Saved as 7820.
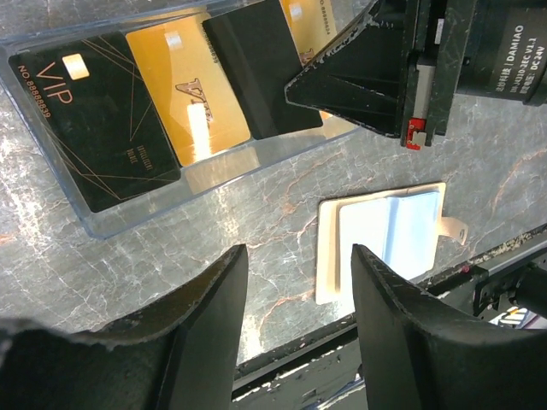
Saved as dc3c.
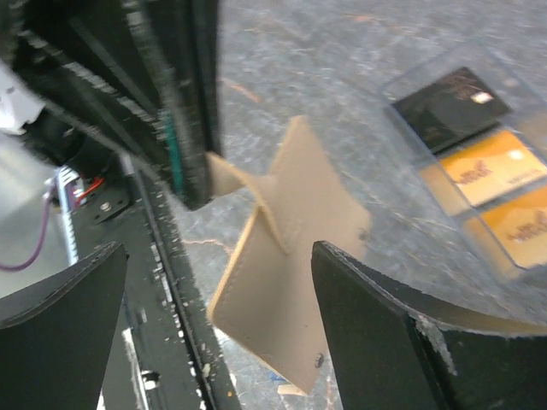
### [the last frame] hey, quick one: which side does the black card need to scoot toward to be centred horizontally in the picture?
left

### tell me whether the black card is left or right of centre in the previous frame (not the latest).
left

